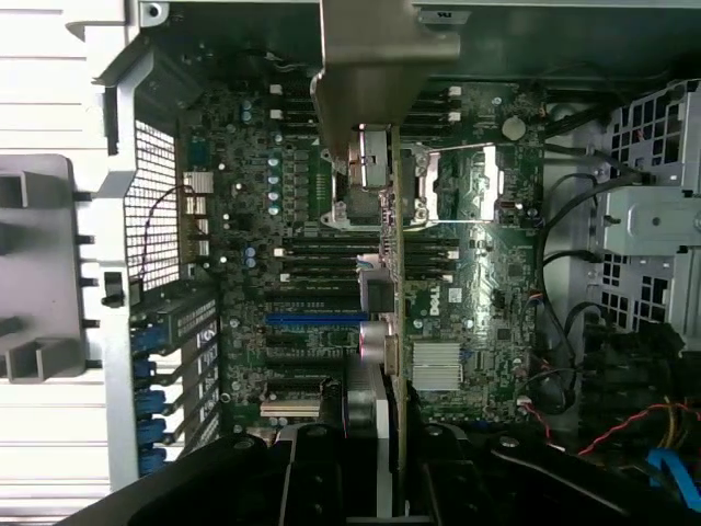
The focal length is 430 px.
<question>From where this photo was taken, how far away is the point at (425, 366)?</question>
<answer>38.8 cm</answer>
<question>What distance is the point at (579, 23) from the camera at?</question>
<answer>24.7 cm</answer>
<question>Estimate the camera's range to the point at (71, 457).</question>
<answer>41.9 cm</answer>
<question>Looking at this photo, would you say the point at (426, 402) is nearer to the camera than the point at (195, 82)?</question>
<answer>no</answer>
